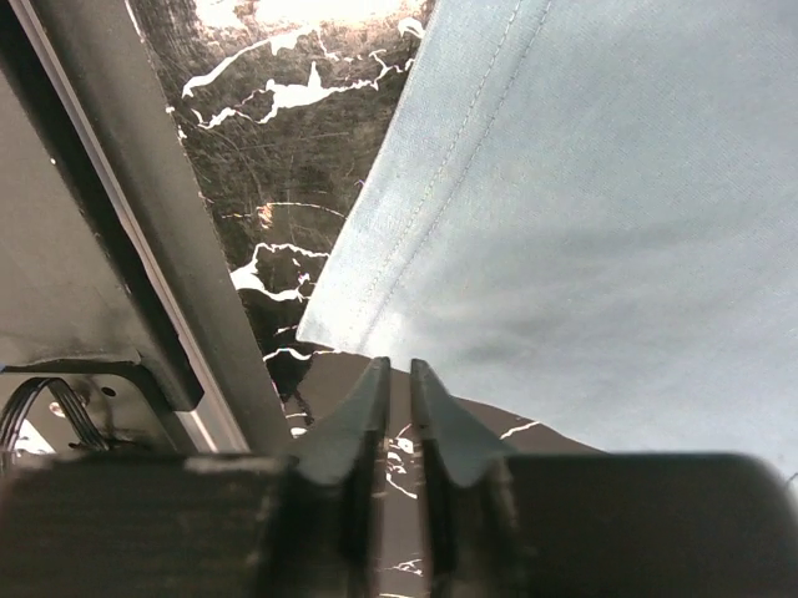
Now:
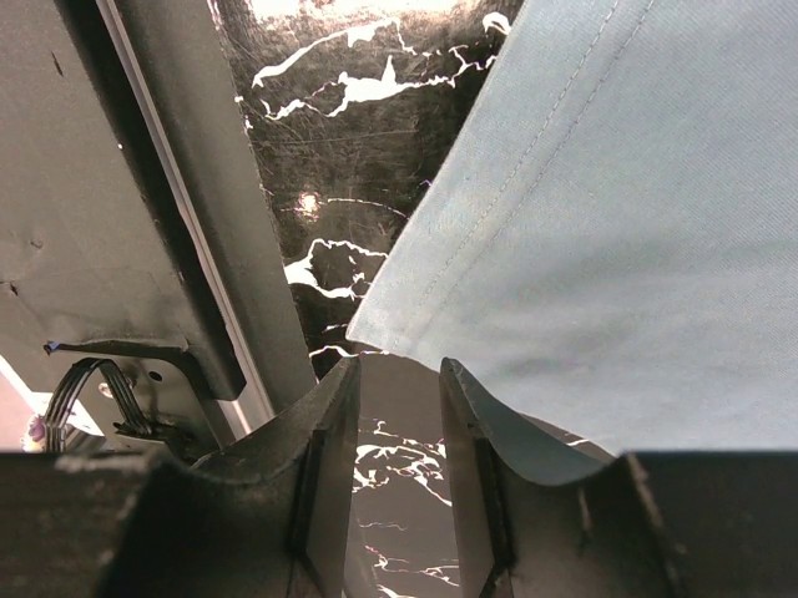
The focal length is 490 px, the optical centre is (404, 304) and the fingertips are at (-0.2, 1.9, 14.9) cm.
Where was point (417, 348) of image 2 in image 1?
[367, 344]
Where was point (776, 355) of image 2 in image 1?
[698, 327]
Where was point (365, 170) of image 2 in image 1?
[301, 173]
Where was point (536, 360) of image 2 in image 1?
[481, 348]
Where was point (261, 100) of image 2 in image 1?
[192, 109]
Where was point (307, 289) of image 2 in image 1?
[255, 294]
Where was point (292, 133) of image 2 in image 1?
[226, 141]
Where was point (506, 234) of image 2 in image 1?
[440, 228]
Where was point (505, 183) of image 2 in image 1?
[434, 179]
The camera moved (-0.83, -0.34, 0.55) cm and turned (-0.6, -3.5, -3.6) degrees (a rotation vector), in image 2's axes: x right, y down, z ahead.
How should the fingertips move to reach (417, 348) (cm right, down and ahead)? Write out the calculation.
Same point in image 1: (367, 344)
Lens distortion: small
With the camera's turn undone = (367, 344) rotated by (0.6, 3.5, 3.6) degrees = (395, 337)
Parallax in x = 395 - 417 = -22 px
Pixels from centre = 395 - 404 = -9 px
Depth = (focal length * move right - pixels from centre * move ahead) / parallax = (490 * (-0.83) - (-9) * 0.55) / (-22) = (-406.7 - (-4.95)) / (-22) = -401.75 / (-22) = 18.3 cm
Right of the camera = (x - centre x) * depth / focal length = (417 - 404) * 18.3 / 490 = 0.5 cm
Down from the camera = (y - centre y) * depth / focal length = (348 - 304) * 18.3 / 490 = 1.6 cm
Offset = (right, down, depth) - fingertips = (0.5, 1.6, 18.3) - (-0.2, 1.9, 14.9) = (0.7, -0.3, 3.4) cm
Would the fingertips close on that exact spot? no
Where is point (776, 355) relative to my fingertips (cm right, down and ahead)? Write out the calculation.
Same point in image 1: (698, 327)
Lens distortion: small
With the camera's turn undone = (698, 327) rotated by (0.6, 3.5, 3.6) degrees = (738, 343)
Parallax in x = 738 - 776 = -38 px
Pixels from centre = 738 - 404 = 334 px
Depth = (focal length * move right - pixels from centre * move ahead) / parallax = (490 * (-0.83) - 334 * 0.55) / (-38) = (-406.7 - 183.7) / (-38) = -590.4 / (-38) = 15.5 cm
Right of the camera ~ 11.9 cm
Down from the camera ~ 1.7 cm
Offset = (right, down, depth) - fingertips = (11.9, 1.7, 15.5) - (-0.2, 1.9, 14.9) = (12.1, -0.2, 0.6) cm
Would the fingertips close on that exact spot? no
